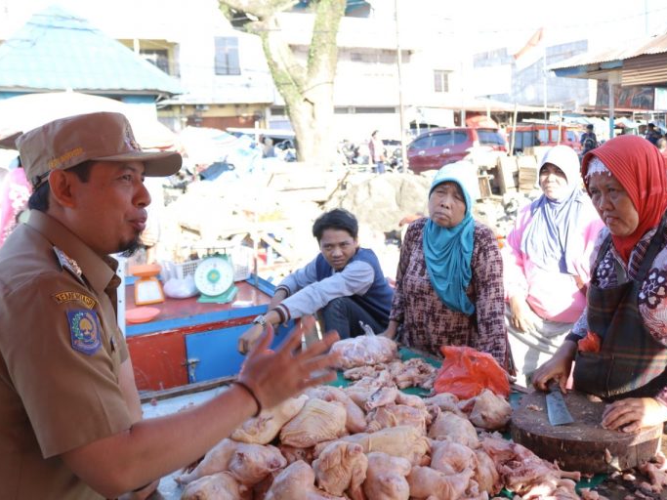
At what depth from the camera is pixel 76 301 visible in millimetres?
1420

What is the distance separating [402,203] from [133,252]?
12.1 metres

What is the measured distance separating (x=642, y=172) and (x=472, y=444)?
4.04 ft

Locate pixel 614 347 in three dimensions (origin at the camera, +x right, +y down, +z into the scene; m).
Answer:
(1.07, 0.37, 2.36)

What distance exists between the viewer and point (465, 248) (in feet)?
11.5

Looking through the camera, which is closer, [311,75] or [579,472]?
[579,472]

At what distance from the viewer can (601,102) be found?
3376 centimetres

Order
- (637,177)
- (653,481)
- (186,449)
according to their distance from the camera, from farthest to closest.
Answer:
(637,177) → (653,481) → (186,449)

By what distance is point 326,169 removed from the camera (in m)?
17.4

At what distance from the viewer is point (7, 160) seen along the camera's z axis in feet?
41.8

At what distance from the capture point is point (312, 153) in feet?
57.9

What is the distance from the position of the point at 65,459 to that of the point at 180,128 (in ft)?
99.9

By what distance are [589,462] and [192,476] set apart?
1.32 m

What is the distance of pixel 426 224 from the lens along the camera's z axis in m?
3.88

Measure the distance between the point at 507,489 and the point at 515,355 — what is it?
2616mm

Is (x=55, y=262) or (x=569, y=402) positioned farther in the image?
(x=569, y=402)

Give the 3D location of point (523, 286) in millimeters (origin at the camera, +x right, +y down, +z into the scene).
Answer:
(1371, 263, 4465)

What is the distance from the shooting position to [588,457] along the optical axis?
2.08 m

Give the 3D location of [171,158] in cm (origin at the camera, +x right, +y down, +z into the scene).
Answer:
(-51, -29, 197)

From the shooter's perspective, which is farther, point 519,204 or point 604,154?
point 519,204

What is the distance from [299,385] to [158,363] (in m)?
2.86

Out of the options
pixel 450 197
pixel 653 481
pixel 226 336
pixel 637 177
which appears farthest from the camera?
pixel 226 336

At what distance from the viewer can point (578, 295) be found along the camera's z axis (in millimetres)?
4210
